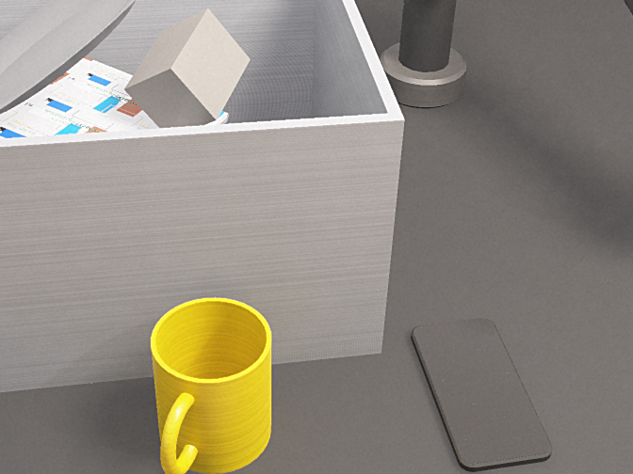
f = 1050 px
- depth of the plate at pixel (x=21, y=65)
[cm] Digits only.
= 81.2
- Depth to the block at pixel (x=188, y=72), please. [cm] Digits only.
= 79.8
- camera to the mug at pixel (x=212, y=406) distance pls
[cm] Digits only.
= 69.6
